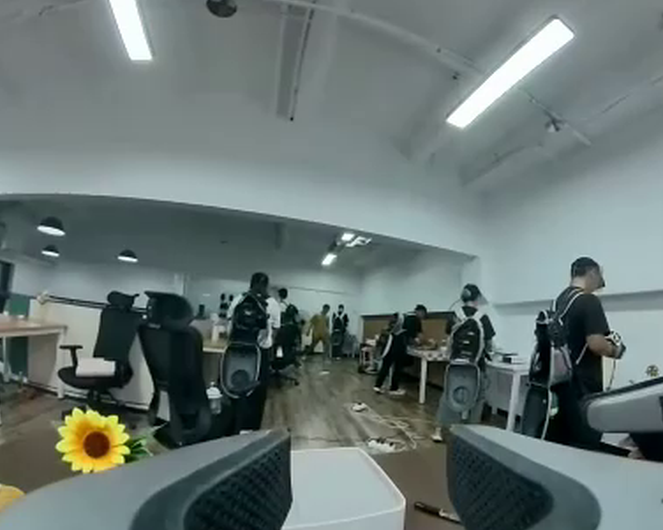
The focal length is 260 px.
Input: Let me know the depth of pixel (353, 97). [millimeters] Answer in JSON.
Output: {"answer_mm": 2687}
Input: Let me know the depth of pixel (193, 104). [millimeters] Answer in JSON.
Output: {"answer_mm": 2760}
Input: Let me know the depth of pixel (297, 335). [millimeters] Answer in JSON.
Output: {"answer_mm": 4072}
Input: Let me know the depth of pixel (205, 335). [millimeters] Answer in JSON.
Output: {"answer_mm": 2787}
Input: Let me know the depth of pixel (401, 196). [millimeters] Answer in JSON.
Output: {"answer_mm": 3121}
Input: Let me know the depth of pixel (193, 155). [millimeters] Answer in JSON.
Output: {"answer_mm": 2696}
